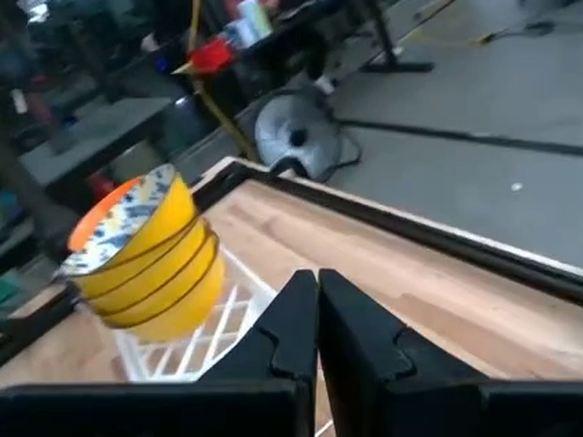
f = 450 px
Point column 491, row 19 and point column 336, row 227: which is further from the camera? Point column 491, row 19.
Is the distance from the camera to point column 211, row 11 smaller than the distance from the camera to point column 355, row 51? Yes.
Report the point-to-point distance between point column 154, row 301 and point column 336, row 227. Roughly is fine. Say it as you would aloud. Forty centimetres.
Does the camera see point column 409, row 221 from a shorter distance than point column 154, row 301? No.
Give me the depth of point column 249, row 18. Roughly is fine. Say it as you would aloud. Two hundred fifty-six centimetres.
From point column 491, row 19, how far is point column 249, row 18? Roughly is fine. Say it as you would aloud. One hundred ninety-three centimetres.
